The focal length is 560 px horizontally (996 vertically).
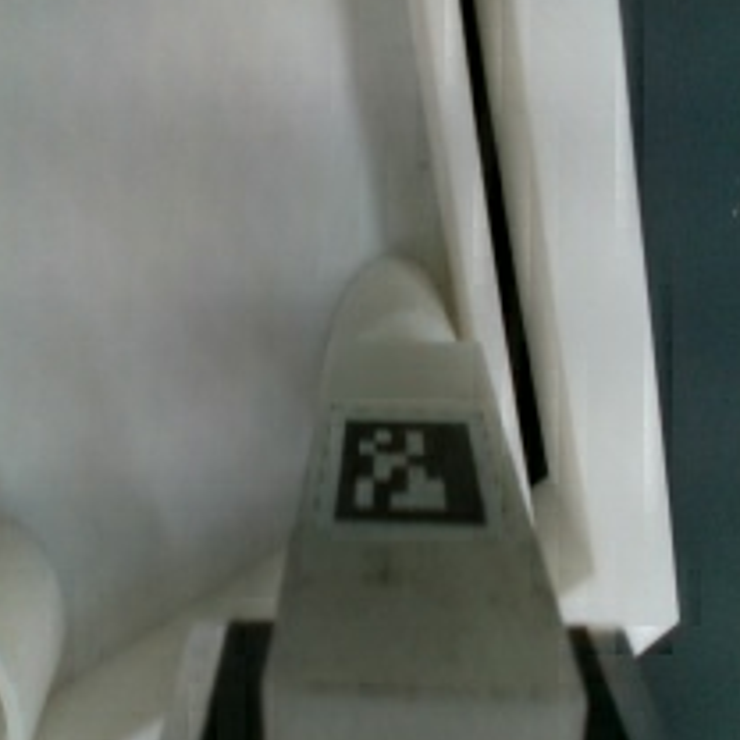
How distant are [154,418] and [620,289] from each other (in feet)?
0.392

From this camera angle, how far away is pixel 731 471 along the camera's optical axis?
0.177m

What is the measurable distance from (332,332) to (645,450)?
79mm

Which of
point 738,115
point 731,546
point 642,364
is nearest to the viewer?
point 642,364

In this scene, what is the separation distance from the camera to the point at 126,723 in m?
0.155

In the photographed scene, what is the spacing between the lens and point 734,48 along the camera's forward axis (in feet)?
0.493

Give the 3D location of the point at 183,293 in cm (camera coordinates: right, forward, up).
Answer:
(-4.9, 14.7, 1.1)

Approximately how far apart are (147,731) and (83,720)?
20 mm

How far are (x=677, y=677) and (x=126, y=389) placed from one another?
18.3 centimetres

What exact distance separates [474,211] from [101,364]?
9.9 cm

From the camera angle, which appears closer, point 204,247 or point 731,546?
point 204,247

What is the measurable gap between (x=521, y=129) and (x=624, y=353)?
0.039m

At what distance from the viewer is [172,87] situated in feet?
0.449

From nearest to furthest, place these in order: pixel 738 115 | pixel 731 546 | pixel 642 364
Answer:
1. pixel 642 364
2. pixel 738 115
3. pixel 731 546

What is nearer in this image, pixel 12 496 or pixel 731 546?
pixel 12 496

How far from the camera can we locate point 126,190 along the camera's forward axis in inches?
5.54

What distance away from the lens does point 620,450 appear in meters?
0.137

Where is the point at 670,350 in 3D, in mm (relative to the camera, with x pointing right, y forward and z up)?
(88, 166, 3)

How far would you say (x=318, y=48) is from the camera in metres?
0.138

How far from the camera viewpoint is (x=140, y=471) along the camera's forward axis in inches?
6.12

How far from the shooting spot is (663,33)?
147mm

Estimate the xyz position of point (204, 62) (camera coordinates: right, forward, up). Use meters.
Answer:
(-0.040, 0.136, 0.042)

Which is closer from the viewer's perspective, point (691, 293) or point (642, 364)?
point (642, 364)
